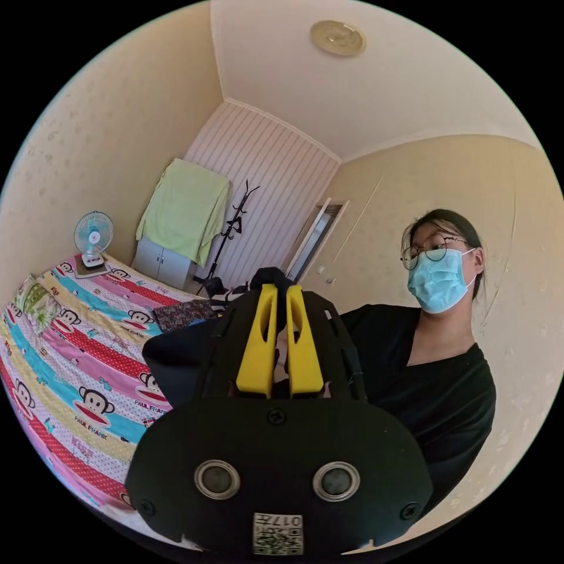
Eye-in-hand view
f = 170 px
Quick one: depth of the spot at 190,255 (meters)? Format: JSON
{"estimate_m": 1.97}

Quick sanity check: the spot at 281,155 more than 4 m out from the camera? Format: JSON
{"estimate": false}

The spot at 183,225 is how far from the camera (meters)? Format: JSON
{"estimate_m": 1.81}

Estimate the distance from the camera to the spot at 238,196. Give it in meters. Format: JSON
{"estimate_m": 2.07}

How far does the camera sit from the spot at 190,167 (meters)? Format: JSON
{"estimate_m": 1.61}

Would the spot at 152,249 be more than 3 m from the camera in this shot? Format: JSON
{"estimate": false}

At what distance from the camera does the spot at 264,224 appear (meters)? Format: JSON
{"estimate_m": 2.32}

